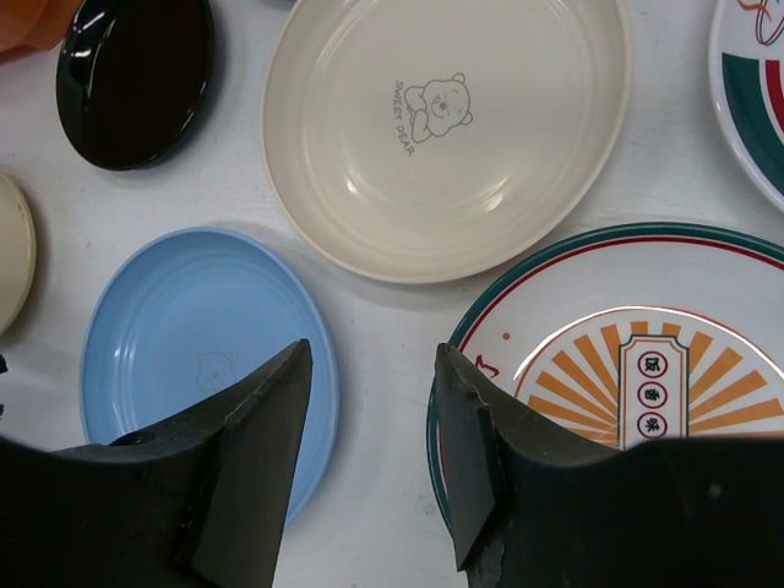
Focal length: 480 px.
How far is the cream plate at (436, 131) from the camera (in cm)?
26.0
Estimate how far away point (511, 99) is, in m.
0.25
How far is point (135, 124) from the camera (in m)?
0.34
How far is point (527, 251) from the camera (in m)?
0.25
